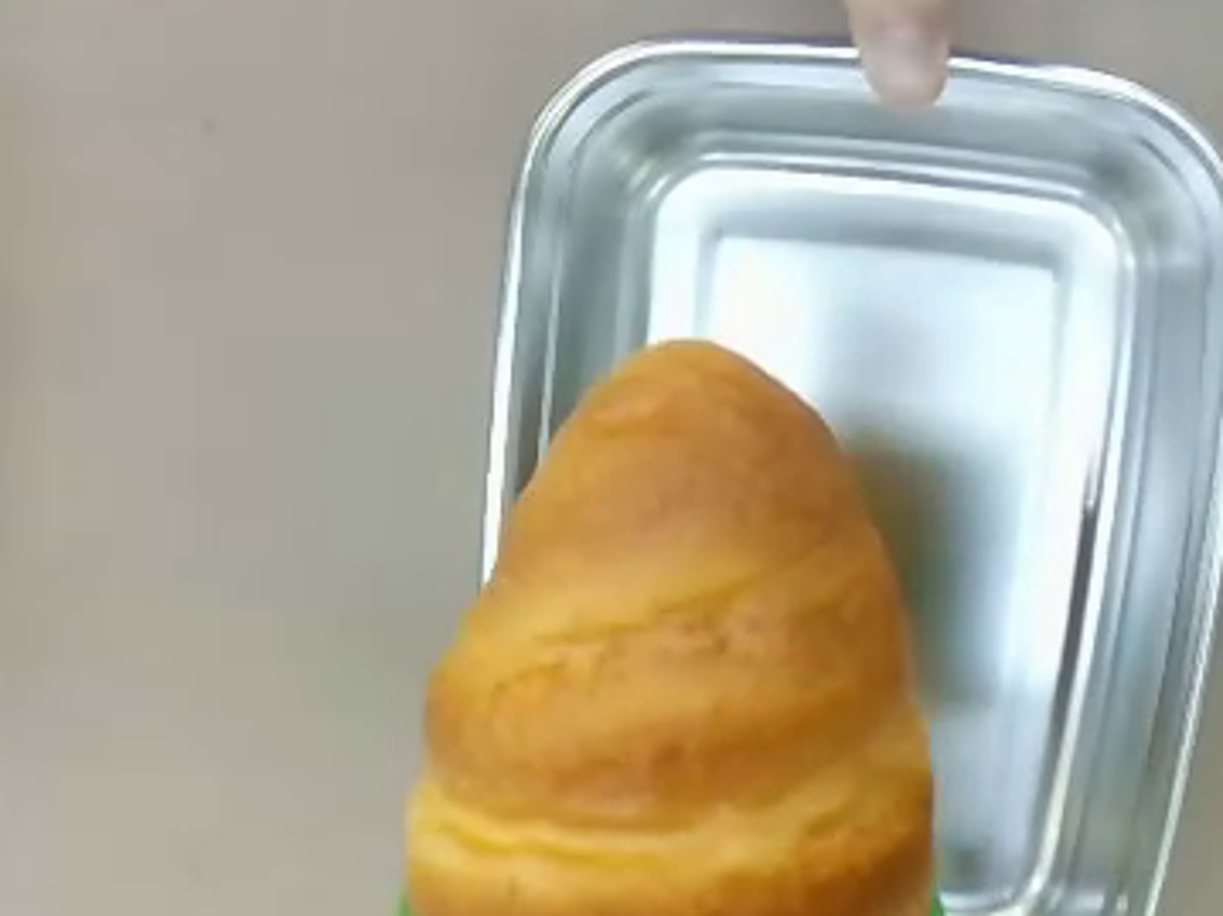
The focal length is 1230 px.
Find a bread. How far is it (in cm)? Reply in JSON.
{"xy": [666, 818], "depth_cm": 10.1}
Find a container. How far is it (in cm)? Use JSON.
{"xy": [999, 280], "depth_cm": 24.0}
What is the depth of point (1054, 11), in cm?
22.9
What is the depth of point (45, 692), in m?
0.316
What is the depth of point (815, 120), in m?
0.221
